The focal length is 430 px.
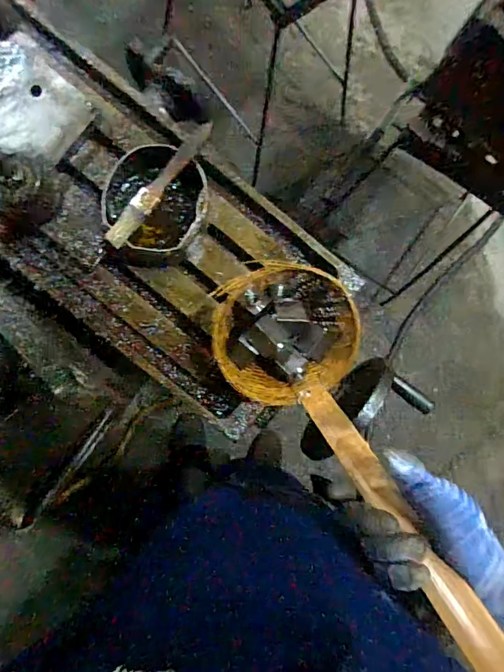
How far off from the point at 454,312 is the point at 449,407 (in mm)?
328

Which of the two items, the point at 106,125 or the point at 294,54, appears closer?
the point at 106,125

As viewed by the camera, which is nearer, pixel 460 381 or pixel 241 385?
pixel 241 385

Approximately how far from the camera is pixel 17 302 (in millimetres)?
473

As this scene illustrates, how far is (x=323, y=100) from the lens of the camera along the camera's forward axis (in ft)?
4.78

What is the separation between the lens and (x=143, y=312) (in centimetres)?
49.1

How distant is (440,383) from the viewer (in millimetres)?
1491

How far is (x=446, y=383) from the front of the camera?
1.49 m

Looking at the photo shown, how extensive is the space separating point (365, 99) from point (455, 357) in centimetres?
88.4

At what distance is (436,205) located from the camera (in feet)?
4.50

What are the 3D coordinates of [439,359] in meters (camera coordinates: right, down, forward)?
(0.631, 0.086, 1.497)

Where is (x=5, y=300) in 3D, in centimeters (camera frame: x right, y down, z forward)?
(-27.3, -3.8, 46.5)

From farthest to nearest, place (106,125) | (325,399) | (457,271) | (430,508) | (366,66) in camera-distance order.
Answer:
(366,66)
(457,271)
(106,125)
(325,399)
(430,508)

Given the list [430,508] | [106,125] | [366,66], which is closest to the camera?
[430,508]

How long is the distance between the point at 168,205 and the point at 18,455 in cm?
32.5

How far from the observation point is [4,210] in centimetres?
46.1

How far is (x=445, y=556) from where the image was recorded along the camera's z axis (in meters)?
0.30

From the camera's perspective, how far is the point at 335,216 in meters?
1.39

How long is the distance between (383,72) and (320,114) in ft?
0.98

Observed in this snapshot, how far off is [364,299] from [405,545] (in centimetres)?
118.0

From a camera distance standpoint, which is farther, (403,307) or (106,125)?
(403,307)

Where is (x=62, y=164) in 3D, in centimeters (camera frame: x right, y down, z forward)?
(-20.3, -18.2, 46.4)

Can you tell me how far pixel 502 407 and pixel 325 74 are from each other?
1.20m
